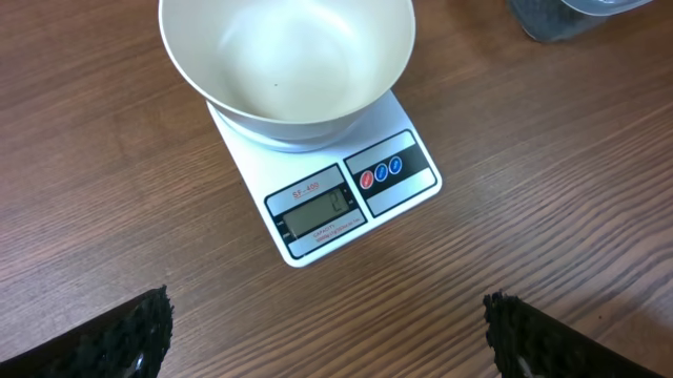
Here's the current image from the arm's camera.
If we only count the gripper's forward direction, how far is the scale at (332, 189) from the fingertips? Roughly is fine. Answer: 18 centimetres.
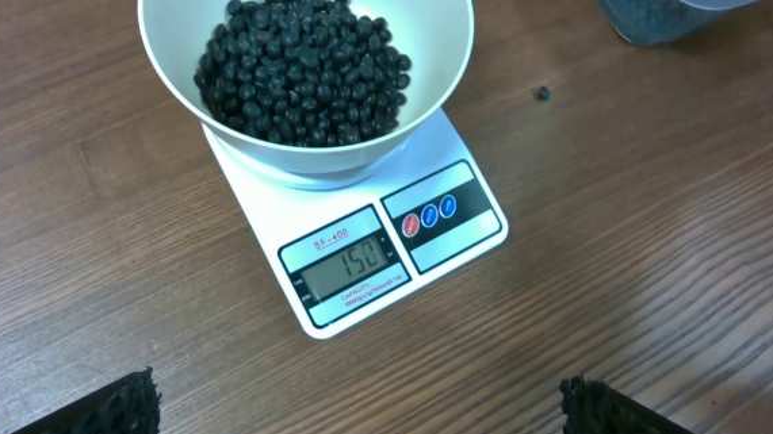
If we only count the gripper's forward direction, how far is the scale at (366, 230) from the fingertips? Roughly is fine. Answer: 18 centimetres.
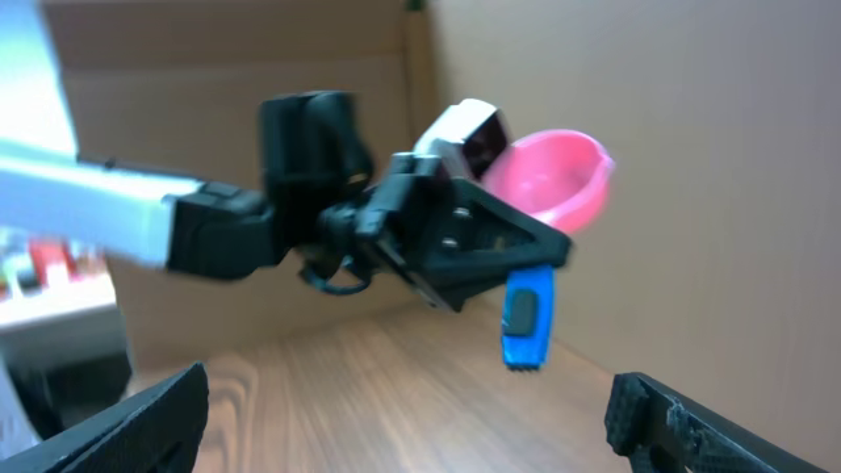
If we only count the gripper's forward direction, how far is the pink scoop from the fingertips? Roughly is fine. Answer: 21 centimetres.
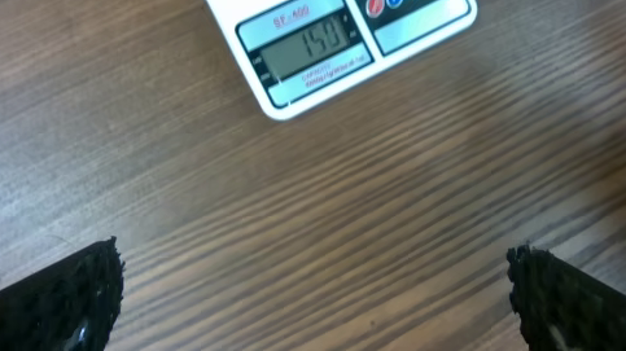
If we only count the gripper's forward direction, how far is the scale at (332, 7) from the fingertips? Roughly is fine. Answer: 19 centimetres.
